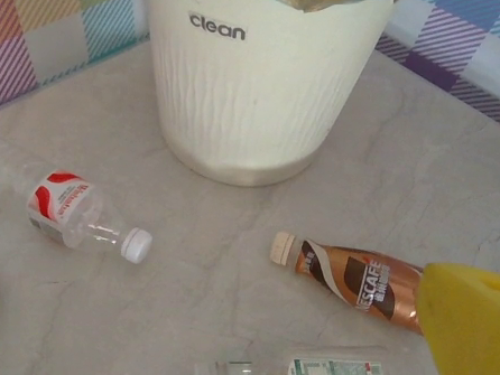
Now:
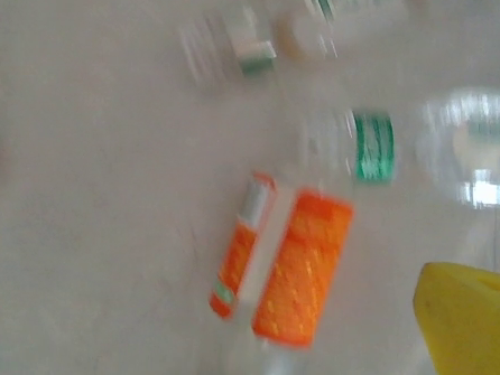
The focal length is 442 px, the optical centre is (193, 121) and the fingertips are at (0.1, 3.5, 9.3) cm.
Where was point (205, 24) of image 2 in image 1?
[215, 368]
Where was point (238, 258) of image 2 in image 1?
out of view
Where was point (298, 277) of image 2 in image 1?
out of view
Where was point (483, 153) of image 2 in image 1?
out of view
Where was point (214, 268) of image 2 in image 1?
out of view
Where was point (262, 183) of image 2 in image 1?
out of view
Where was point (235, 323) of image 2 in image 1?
out of view
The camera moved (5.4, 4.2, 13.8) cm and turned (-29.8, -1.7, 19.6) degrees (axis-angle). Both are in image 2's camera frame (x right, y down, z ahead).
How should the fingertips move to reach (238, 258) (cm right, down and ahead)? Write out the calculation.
Same point in image 1: out of view, so can't triangulate
Estimated depth: about 23.2 cm
Right of the camera = (x - centre x) * depth / focal length = (238 - 193) * 23.2 / 442 = 2.4 cm
Down from the camera = (y - centre y) * depth / focal length = (258 - 121) * 23.2 / 442 = 7.2 cm
From the fingertips = (right, down, depth) - fingertips = (2.4, 7.2, 23.2) - (0.1, 3.5, 9.3) = (2.3, 3.7, 13.9) cm
If I closed now, would that point be between the fingertips? no
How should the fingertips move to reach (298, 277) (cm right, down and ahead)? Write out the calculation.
Same point in image 1: out of view, so can't triangulate
Estimated depth: about 21.6 cm
Right of the camera = (x - centre x) * depth / focal length = (298 - 193) * 21.6 / 442 = 5.1 cm
Down from the camera = (y - centre y) * depth / focal length = (277 - 121) * 21.6 / 442 = 7.6 cm
From the fingertips = (right, down, depth) - fingertips = (5.1, 7.6, 21.6) - (0.1, 3.5, 9.3) = (5.0, 4.1, 12.3) cm
If I closed now, would that point be between the fingertips? no
